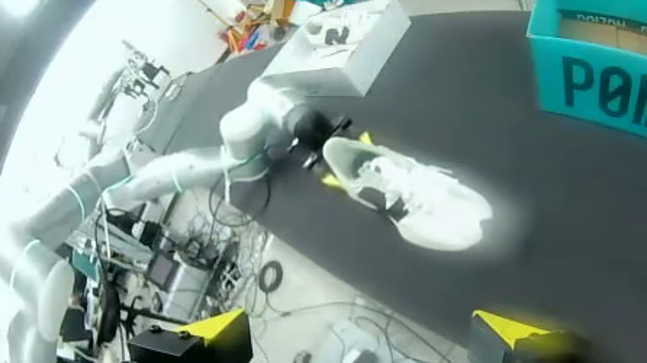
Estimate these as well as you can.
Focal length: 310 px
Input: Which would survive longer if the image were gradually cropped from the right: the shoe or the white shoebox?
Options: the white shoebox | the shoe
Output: the white shoebox
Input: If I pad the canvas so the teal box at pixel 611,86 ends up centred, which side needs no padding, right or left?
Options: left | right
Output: left
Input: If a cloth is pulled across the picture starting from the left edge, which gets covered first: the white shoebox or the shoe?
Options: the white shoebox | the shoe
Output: the white shoebox
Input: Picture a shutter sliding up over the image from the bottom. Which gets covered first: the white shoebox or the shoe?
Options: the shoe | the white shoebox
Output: the shoe
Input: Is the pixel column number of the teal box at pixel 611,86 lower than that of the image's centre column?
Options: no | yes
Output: no
